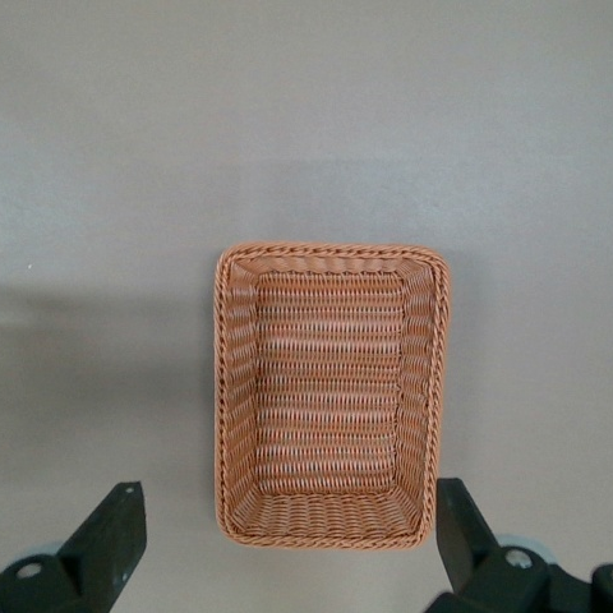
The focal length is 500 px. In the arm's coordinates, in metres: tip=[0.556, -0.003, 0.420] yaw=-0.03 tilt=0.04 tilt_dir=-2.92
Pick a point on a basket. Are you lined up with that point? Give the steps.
Basket: pixel (233, 382)
Where the gripper would land: (324, 315)
Offset right in the picture ≈ -0.099 m
Offset up in the picture ≈ -0.068 m
Picture right, in the arm's axes = (cos(yaw), sin(yaw)) = (cos(-0.03), sin(-0.03)) = (1.000, -0.030)
Picture up, in the arm's axes = (-sin(yaw), cos(yaw)) = (0.030, 1.000)
Move = offset right · picture right + offset up · picture up = -0.099 · (1.000, -0.030) + (-0.068) · (0.030, 1.000) = (-0.101, -0.065) m
New position = tip + move = (0.556, -0.003) + (-0.101, -0.065) = (0.455, -0.068) m
Length of the move = √((-0.101)² + (-0.065)²) = 0.120 m
Lined up (within 0.02 m)? 0.120 ≥ 0.02, so no
